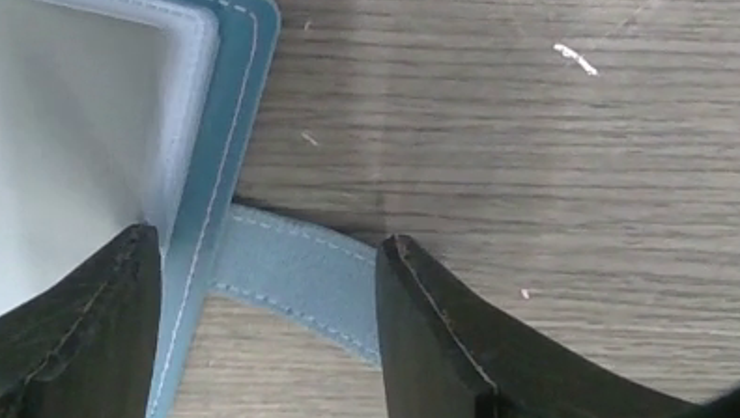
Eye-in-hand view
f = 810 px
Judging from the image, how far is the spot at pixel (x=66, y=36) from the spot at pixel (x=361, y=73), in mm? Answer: approx. 51 mm
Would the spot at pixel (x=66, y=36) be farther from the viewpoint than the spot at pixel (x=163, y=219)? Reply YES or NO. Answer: NO
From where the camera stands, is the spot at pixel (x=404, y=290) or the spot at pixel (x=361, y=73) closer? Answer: the spot at pixel (x=404, y=290)
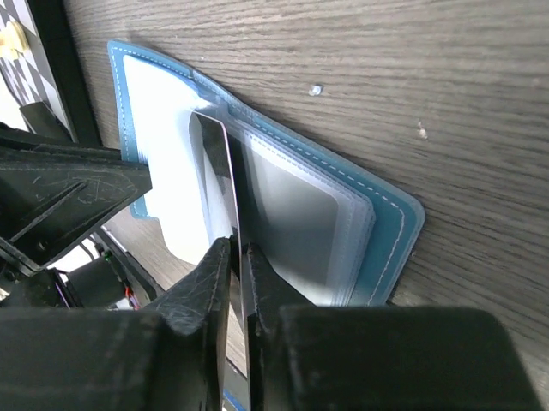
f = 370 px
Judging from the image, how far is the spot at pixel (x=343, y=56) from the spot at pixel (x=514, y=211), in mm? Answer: approx. 51 mm
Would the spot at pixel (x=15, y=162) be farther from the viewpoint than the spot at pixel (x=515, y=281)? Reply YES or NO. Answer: YES
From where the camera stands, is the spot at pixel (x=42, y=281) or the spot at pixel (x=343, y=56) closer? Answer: the spot at pixel (x=343, y=56)
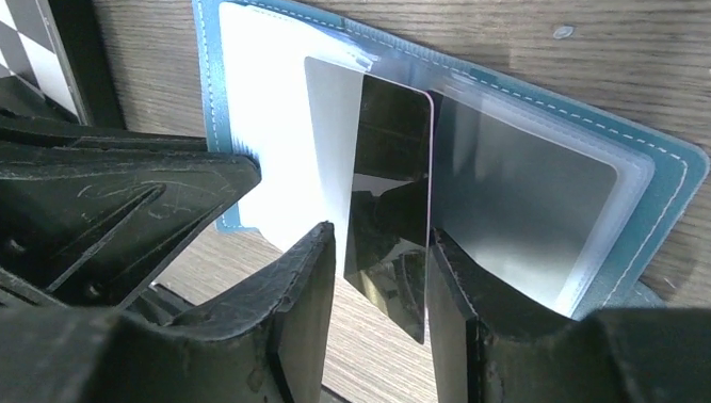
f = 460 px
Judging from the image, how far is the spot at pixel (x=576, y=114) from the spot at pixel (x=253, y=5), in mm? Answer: approx. 105 mm
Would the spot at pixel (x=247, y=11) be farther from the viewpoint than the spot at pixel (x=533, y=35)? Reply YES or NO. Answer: YES
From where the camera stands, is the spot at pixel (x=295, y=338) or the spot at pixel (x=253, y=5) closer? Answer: the spot at pixel (x=295, y=338)
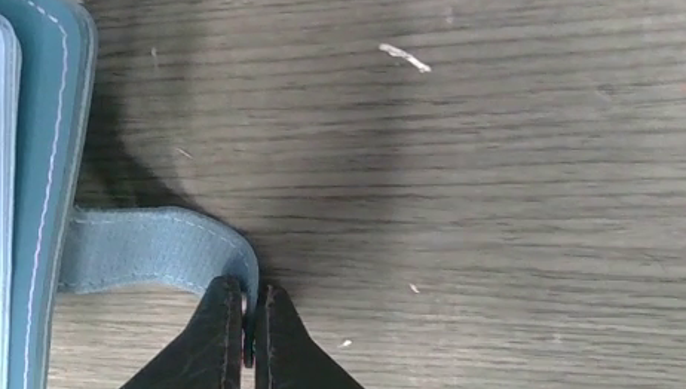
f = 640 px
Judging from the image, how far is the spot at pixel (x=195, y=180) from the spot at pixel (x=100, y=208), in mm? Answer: approx. 26 mm
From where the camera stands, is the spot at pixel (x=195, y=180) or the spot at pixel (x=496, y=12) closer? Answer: the spot at pixel (x=496, y=12)
